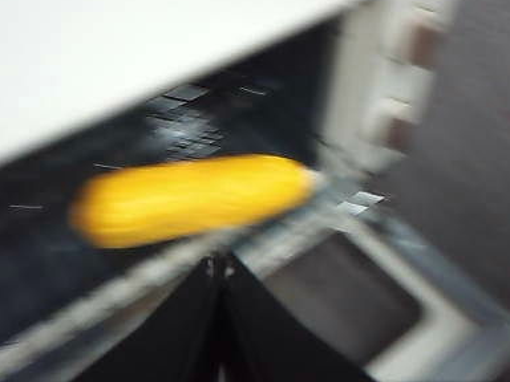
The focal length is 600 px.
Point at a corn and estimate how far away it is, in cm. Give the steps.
Location: (132, 206)
Endpoints: (184, 162), (198, 233)
Size in pixels = √((198 - 184)² + (233 - 162)²) = 72 px
True size ≈ 4.1 cm
Distance = focal length · true size / size in pixels = 600 · 4.1 / 72 = 34.2 cm
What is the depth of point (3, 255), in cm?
42.3
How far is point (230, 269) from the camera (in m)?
0.120
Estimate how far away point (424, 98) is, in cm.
55.1
